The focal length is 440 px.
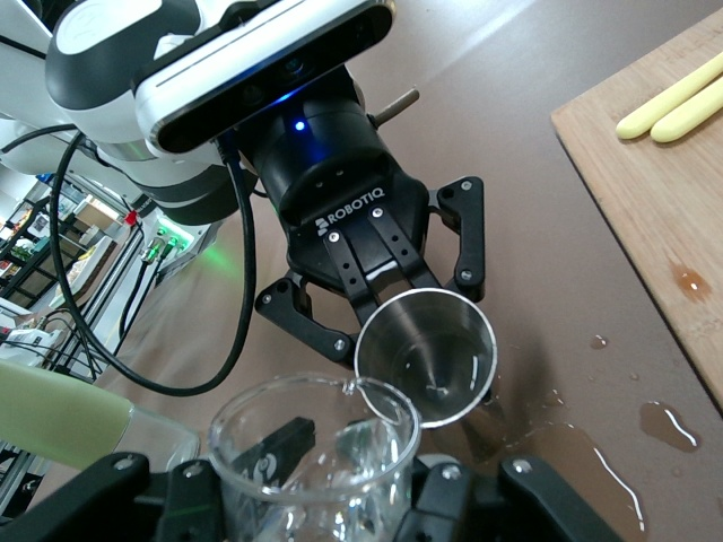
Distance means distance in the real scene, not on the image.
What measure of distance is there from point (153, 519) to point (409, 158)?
495 millimetres

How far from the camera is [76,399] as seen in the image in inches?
15.47

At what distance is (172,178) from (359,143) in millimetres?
160

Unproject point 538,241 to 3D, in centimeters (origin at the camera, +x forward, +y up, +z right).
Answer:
(32.6, 2.4, 13.0)

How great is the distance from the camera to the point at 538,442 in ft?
0.79

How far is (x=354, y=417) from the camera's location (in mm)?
143

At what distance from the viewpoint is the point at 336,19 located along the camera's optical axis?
177 millimetres

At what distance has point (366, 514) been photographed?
9.3 cm

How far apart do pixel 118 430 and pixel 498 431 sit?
35.1cm

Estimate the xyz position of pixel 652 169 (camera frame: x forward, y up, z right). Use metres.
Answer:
(0.273, 0.065, 0.182)

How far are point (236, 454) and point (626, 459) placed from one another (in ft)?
0.62

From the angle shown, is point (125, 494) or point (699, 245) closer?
point (125, 494)

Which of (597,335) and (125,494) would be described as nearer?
(125,494)

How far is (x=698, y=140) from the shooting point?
26.3 centimetres

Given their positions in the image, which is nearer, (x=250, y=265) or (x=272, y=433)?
(x=272, y=433)

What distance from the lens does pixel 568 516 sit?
0.09 metres

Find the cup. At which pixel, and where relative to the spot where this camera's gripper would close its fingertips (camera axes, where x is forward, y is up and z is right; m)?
[316, 452], offset (-0.027, 0.003, -0.004)

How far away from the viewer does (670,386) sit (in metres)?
0.21
